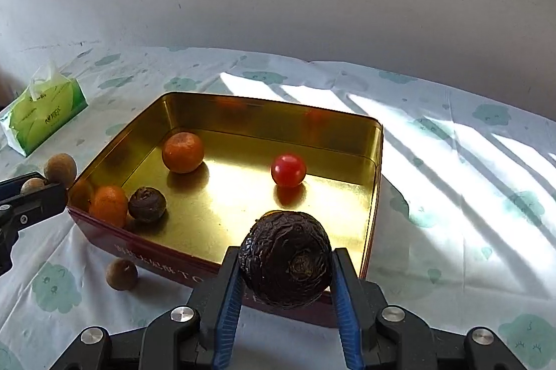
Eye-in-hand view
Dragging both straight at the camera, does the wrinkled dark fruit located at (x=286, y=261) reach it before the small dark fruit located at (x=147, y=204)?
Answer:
Yes
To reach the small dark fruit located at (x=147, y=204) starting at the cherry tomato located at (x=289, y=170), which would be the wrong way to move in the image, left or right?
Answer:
Right
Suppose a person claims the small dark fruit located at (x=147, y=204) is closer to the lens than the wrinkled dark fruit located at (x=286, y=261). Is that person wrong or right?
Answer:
Wrong
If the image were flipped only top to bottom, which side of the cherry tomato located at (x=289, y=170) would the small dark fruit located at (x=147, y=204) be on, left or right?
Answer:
Left
